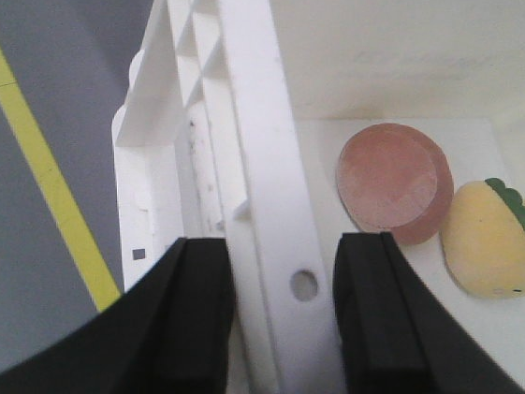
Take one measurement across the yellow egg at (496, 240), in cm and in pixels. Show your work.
Real size ~ 6.8 cm
Edges: (468, 291), (513, 213)
Size in pixels = sqrt((513 - 468)**2 + (291 - 213)**2) = 90 px
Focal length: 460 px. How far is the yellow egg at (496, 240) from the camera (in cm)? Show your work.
Distance from the camera = focal length * real size / size in pixels = 460 * 6.8 / 90 = 34.8 cm
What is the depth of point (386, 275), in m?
0.09
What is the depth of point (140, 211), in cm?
35.8
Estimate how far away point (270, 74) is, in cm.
10.2
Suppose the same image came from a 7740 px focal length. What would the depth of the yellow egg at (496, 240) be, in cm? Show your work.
Distance from the camera = focal length * real size / size in pixels = 7740 * 6.8 / 90 = 584.8 cm
